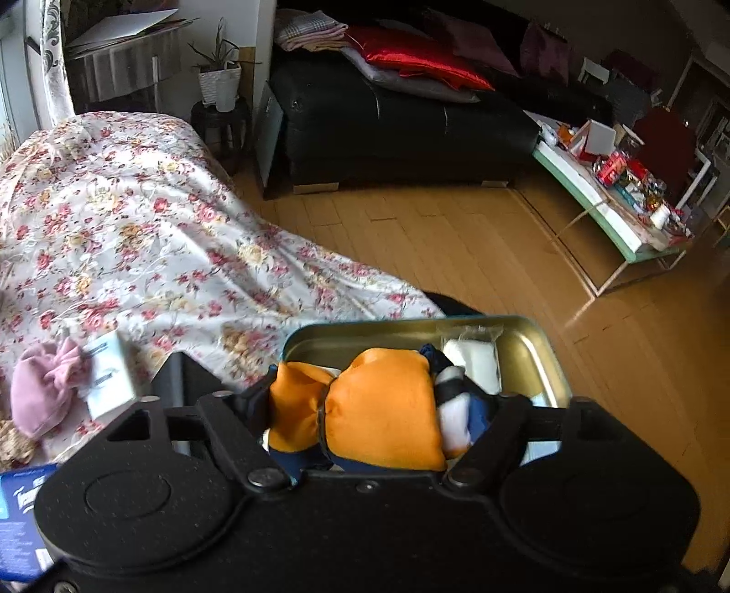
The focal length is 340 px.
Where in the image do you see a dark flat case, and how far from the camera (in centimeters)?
[178, 383], 20.0 centimeters

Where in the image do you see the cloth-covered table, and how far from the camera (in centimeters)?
(137, 237), 33.8 centimeters

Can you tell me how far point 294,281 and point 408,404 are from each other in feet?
1.042

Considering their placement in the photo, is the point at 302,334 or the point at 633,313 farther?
the point at 633,313

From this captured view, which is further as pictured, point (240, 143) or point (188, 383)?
point (240, 143)

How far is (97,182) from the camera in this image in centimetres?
34.8

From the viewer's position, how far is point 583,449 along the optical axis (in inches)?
2.39

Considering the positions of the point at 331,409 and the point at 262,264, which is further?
the point at 262,264

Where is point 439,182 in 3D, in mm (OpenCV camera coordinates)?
(271, -441, 1237)

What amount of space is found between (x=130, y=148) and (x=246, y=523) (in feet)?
2.009

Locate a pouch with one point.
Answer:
(41, 388)

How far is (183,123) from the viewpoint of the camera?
535 mm

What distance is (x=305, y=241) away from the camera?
54.2 centimetres

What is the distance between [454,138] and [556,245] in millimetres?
576

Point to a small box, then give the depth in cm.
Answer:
(110,374), 21.7 cm

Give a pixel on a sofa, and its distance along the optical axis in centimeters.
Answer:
[388, 128], 90.5 centimeters

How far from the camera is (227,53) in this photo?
80.4 cm

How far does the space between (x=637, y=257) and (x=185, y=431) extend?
1264 millimetres

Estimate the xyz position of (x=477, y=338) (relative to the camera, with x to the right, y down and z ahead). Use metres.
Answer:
(0.117, 0.044, 0.348)

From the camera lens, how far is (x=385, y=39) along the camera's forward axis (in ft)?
2.699

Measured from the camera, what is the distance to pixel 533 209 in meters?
1.290

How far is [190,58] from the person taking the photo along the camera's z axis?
0.735 meters
